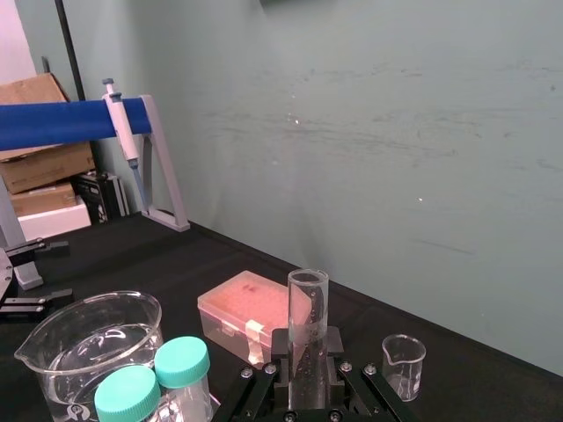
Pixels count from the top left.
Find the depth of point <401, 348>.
It's 0.339 meters away.

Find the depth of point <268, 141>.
It's 0.936 meters away.

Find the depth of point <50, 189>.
It's 1.607 meters away.

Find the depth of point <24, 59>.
It's 2.191 meters away.

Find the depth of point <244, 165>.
It's 1.035 meters away.

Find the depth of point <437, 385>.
It's 0.342 meters away.

